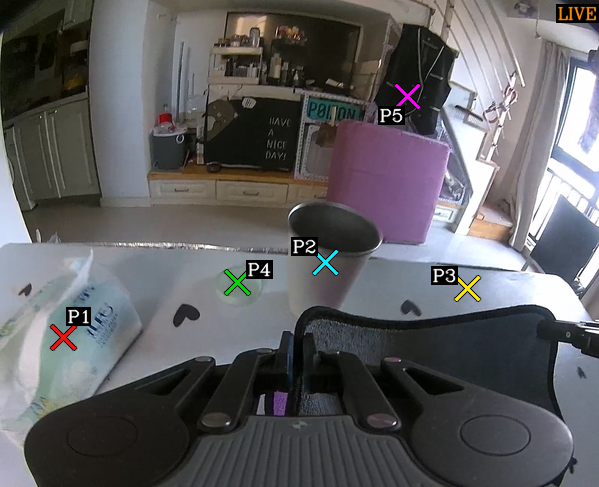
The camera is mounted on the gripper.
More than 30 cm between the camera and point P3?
yes
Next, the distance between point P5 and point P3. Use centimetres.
152.2 cm
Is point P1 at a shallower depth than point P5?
yes
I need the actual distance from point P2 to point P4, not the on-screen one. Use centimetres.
12.4 cm
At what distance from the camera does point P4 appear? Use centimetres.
30.4 cm
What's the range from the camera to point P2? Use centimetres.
21.9 cm
